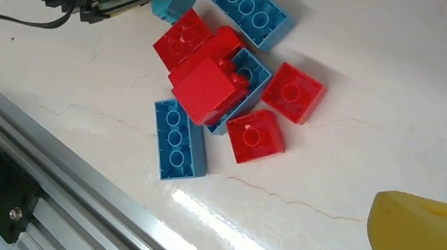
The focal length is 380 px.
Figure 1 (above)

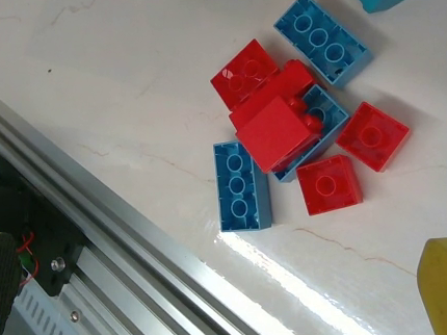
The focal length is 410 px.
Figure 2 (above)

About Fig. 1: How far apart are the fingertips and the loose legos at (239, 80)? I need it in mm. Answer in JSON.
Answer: {"value_mm": 172}
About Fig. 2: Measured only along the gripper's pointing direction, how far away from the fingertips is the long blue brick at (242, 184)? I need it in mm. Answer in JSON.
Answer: {"value_mm": 174}
